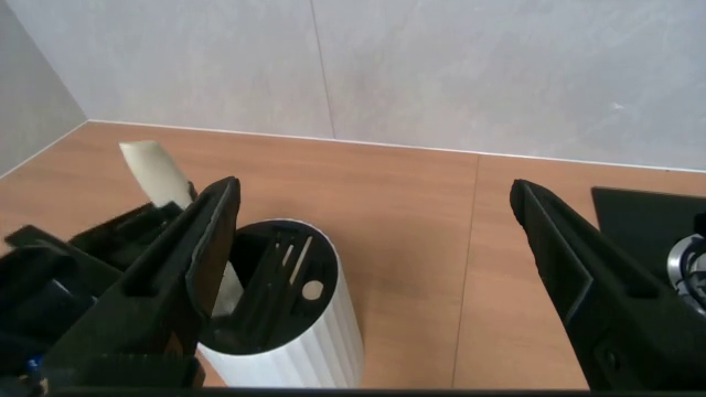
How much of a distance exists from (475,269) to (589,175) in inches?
12.97

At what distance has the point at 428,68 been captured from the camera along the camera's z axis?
2.178 feet

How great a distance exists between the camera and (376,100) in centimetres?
74.1

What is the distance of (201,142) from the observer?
3.090 ft

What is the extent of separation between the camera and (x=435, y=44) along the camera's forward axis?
2.069 ft

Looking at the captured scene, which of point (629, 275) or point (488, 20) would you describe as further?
point (488, 20)

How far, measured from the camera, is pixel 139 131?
1.005m

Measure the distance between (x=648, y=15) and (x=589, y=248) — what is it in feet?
2.044

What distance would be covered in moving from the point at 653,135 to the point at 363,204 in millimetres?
532

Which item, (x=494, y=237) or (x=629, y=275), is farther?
(x=494, y=237)

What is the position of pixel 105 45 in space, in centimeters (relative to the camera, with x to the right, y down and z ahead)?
(-58.0, -36.2, 84.6)

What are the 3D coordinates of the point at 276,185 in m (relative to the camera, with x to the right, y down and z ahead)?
(-0.164, -0.028, 0.793)

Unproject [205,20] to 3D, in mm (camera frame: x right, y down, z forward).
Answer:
(-294, -362, 727)

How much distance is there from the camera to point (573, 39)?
0.566 m

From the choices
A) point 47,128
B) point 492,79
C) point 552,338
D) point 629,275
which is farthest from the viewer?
point 47,128

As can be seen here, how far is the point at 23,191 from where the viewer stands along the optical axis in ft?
2.929

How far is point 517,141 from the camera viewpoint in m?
0.714

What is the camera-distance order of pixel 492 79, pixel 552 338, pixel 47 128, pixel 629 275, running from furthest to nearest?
pixel 47 128 > pixel 492 79 > pixel 552 338 > pixel 629 275

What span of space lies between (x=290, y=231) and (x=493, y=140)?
51.3 cm

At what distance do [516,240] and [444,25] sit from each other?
1.258 feet

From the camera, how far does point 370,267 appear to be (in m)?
0.598

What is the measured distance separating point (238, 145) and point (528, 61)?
665 millimetres
